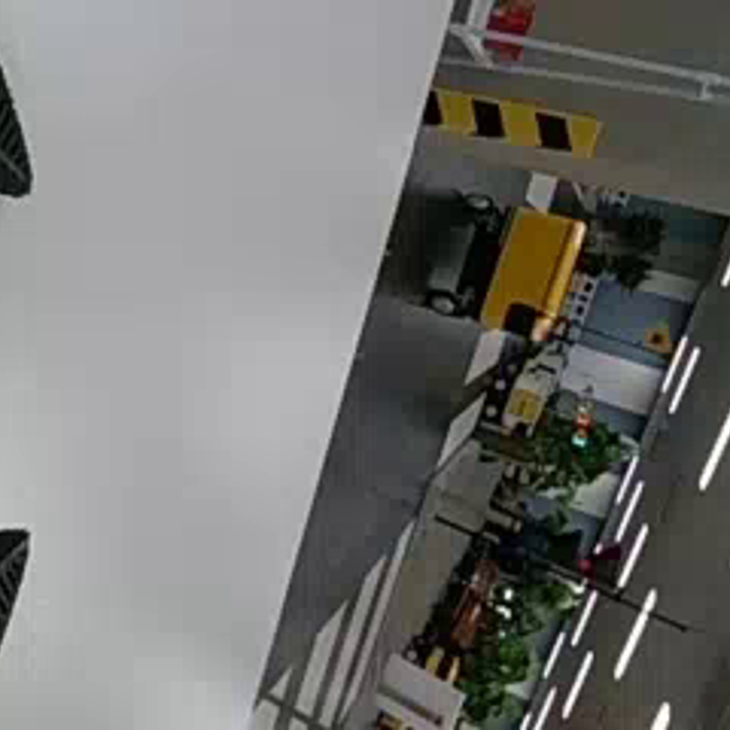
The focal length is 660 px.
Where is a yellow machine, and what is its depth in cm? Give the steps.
Pixel: (539, 235)
Opposite edges: (515, 330), (550, 216)
Span in the image = √((550 - 515)² + (330 - 216)²) = 119 px
Actual span ≈ 67.2 cm
Distance from the camera = focal length × actual span / span in the image = 660 × 67.2 / 119 = 372.7 cm
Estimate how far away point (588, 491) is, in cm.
1013.7
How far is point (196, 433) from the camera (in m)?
0.348
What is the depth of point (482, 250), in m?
4.038
